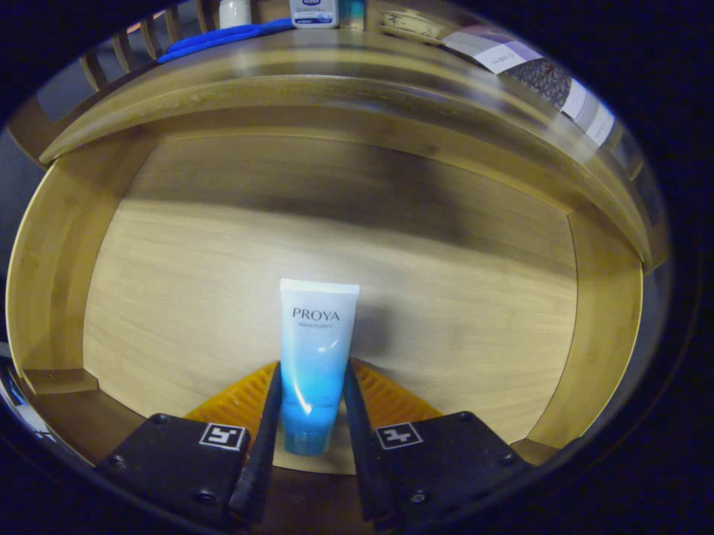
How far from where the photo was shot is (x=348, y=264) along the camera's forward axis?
16.2cm

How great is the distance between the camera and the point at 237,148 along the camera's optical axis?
176 millimetres

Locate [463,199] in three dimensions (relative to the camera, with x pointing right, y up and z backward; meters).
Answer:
(0.098, 0.069, -0.192)

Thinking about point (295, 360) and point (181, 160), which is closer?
point (295, 360)

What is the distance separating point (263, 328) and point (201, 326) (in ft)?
0.15

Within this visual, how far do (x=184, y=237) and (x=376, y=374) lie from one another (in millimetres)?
175

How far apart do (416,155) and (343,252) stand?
0.13 metres

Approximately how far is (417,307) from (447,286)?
0.03 metres

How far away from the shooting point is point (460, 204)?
190mm

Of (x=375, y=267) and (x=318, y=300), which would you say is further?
(x=375, y=267)

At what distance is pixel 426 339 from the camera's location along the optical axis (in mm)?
155

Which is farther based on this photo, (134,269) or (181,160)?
(181,160)

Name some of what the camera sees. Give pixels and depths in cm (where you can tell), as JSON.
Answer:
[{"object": "blue-and-white tube", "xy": [315, 356], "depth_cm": 11.4}, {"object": "countertop", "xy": [281, 55]}, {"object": "open drawer", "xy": [57, 245]}, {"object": "white container", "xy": [314, 12]}]

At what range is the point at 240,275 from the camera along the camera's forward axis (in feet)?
0.49

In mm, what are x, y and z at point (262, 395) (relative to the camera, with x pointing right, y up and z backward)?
(-43, -72, -93)

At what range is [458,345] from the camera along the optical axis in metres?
0.16

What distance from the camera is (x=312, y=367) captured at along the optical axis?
0.373 feet

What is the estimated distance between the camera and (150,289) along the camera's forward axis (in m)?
0.13
